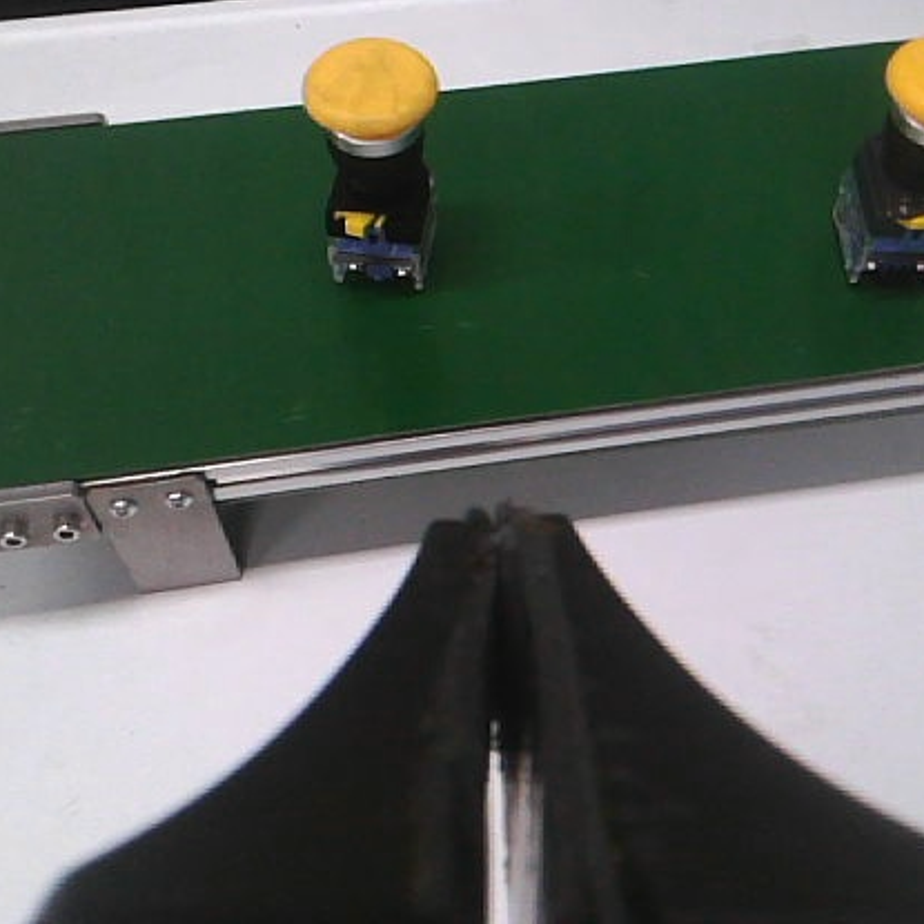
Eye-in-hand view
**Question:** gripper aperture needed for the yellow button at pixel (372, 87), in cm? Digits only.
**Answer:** 3.7

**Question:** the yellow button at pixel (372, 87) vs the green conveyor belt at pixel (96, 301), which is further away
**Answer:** green conveyor belt

